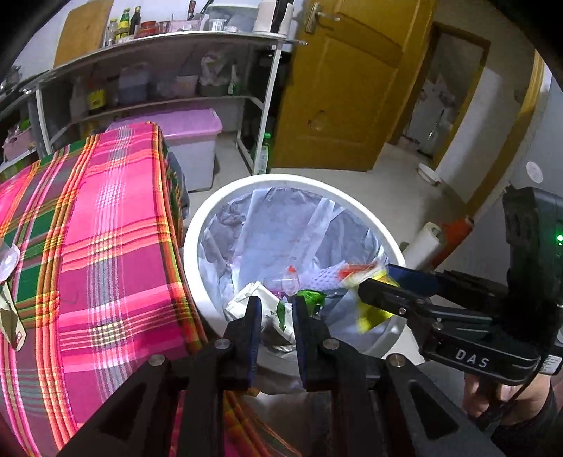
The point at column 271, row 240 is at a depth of 0.321 m.
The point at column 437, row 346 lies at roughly 0.078 m from the camera.
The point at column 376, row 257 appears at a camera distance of 0.260 m.
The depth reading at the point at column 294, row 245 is 0.330 m.
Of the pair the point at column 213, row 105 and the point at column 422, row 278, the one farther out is the point at column 213, row 105.
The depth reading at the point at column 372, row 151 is 1.315 m.
